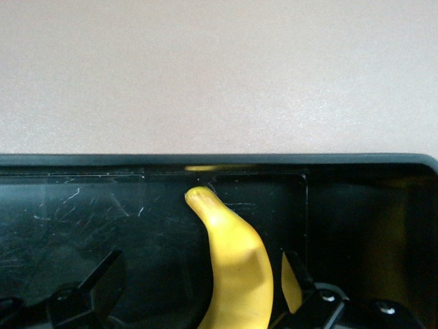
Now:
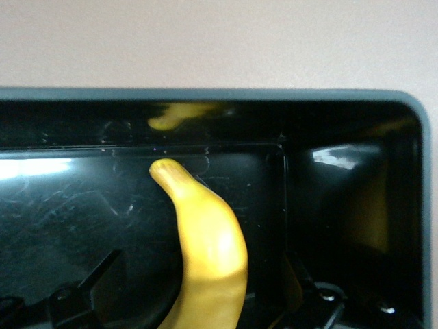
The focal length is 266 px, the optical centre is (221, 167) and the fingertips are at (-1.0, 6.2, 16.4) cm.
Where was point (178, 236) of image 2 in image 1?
[209, 253]
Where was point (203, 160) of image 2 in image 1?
[232, 187]
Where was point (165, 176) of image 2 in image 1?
[200, 203]
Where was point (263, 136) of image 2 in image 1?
[289, 168]
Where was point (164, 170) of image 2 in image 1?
[199, 198]
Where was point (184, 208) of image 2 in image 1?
[217, 233]
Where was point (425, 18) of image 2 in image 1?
out of view
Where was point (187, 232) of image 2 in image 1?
[220, 253]
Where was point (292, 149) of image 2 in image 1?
[315, 182]
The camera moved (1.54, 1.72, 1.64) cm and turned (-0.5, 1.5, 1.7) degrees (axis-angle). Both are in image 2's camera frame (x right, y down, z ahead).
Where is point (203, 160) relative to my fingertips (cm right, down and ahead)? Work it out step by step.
In image 1: (232, 187)
Lens distortion: small
With the camera's turn undone = (232, 187) rotated by (0.5, -1.5, -1.7) degrees = (226, 184)
Shift in y = 184 − 160 = 24 px
Pixels from centre = 184 − 167 = 17 px
Depth = (focal length × move down − pixels from centre × move ahead) ÷ shift = (266 × 1.72 − 17 × 1.64) ÷ 24 = (457.52 − 27.88) ÷ 24 = 429.64 ÷ 24 = 17.9 cm
Right of the camera = (x − centre x) × depth ÷ focal length = (203 − 221) × 17.9 ÷ 266 = -1.2 cm
Down from the camera = (y − centre y) × depth ÷ focal length = (160 − 167) × 17.9 ÷ 266 = -0.5 cm
From the fingertips = (right, down, depth) − fingertips = (-1.2, -0.5, 17.9) − (-1.0, 6.2, 16.4) = (-0.2, -6.7, 1.5) cm
Between the fingers? no
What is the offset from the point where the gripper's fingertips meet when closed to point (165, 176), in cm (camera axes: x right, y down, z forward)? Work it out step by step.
In image 1: (200, 203)
Lens distortion: small
With the camera's turn undone = (200, 203) rotated by (0.5, -1.5, -1.7) degrees = (194, 201)
Shift in x = 194 − 165 = 29 px
Pixels from centre = 194 − 221 = -27 px
Depth = (focal length × move right − pixels from centre × move ahead) ÷ shift = (266 × 1.54 − (-27) × 1.64) ÷ 29 = (409.64 − (-44.28)) ÷ 29 = 453.92 ÷ 29 = 15.7 cm
Right of the camera = (x − centre x) × depth ÷ focal length = (165 − 221) × 15.7 ÷ 266 = -3.3 cm
Down from the camera = (y − centre y) × depth ÷ focal length = (176 − 167) × 15.7 ÷ 266 = 0.5 cm
From the fingertips = (right, down, depth) − fingertips = (-3.3, 0.5, 15.7) − (-1.0, 6.2, 16.4) = (-2.3, -5.7, -0.7) cm
Between the fingers? no
